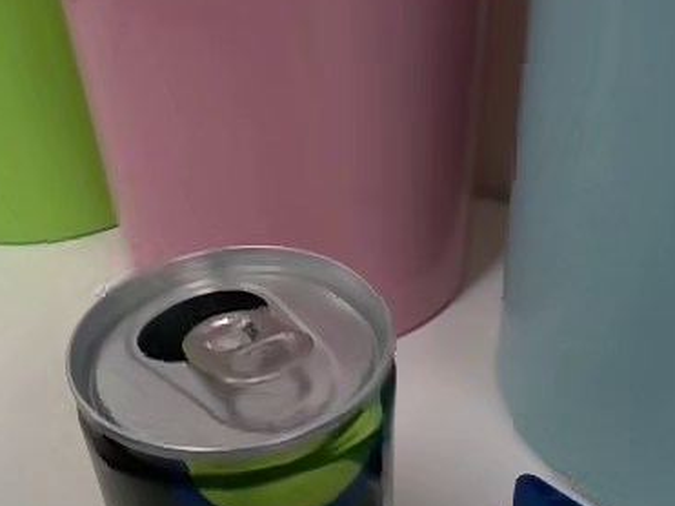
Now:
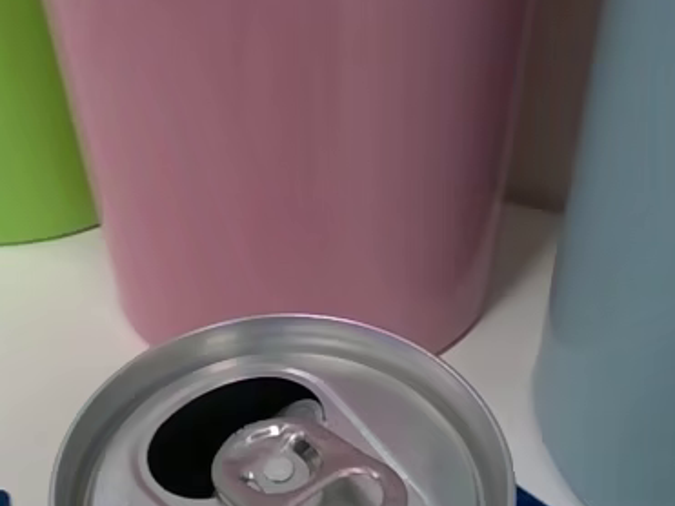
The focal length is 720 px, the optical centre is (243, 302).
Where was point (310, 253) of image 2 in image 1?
[295, 235]
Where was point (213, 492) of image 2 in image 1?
[183, 357]
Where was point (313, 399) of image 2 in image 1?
[263, 304]
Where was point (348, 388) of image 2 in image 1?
[290, 295]
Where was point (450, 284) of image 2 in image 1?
[423, 266]
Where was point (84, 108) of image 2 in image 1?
[102, 113]
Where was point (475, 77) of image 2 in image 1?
[433, 80]
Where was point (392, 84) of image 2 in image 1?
[358, 86]
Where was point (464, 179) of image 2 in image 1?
[430, 170]
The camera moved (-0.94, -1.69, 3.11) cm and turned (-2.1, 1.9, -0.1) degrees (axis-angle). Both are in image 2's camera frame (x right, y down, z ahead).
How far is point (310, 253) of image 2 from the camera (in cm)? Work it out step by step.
Same point in image 1: (295, 235)
Lens distortion: small
Corrected for the turn = (295, 235) rotated by (2.1, -1.9, 0.1) degrees = (271, 208)
Parallax in y = 208 − 253 = -45 px
Pixels from centre = 208 − 302 = -94 px
Depth = (focal length × move down − pixels from centre × move ahead) / parallax = (720 × (-1.69) − (-94) × 3.11) / (-45) = (-1216.8 − (-292.34)) / (-45) = -924.46 / (-45) = 20.5 cm
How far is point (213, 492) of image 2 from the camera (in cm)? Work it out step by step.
Same point in image 1: (183, 357)
Lens distortion: small
Corrected for the turn = (183, 357) rotated by (2.1, -1.9, 0.1) degrees = (159, 331)
Parallax in y = 331 − 492 = -161 px
Pixels from centre = 331 − 302 = 29 px
Depth = (focal length × move down − pixels from centre × move ahead) / parallax = (720 × (-1.69) − 29 × 3.11) / (-161) = (-1216.8 − 90.19) / (-161) = -1306.99 / (-161) = 8.1 cm
